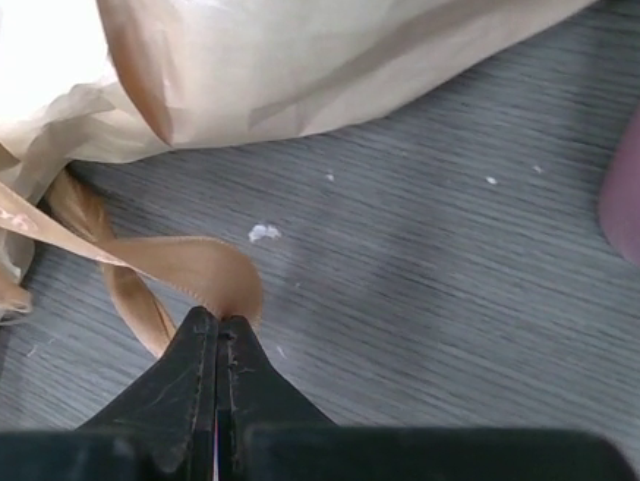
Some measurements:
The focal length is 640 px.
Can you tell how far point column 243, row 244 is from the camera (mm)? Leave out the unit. 201
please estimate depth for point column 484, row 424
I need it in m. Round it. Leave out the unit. 0.18
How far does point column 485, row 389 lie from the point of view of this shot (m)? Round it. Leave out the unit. 0.18
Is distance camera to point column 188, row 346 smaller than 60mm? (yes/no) No.
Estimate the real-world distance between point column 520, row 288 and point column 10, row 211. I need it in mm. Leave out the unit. 133
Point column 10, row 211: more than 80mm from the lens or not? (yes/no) Yes.
